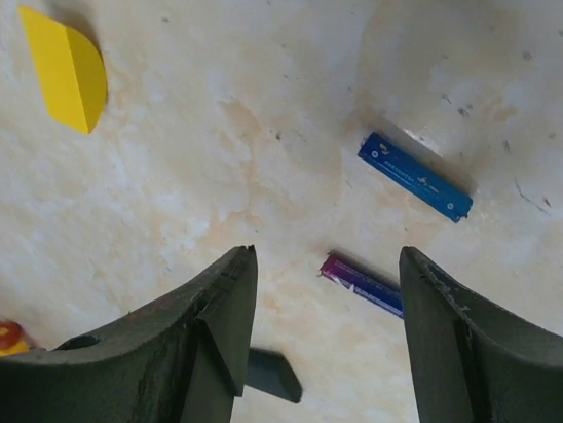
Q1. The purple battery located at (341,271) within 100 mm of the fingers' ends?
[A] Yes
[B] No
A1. [A]

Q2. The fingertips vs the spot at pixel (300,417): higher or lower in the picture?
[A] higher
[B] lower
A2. [A]

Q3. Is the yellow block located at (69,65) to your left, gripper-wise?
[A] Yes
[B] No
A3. [A]

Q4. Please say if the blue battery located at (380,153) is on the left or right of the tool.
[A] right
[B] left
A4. [A]

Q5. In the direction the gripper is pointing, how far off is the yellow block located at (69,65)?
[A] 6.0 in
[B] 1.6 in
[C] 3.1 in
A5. [C]

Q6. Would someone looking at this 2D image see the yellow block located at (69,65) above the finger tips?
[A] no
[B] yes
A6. [B]

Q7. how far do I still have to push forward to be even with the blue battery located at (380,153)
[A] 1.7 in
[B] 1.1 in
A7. [B]

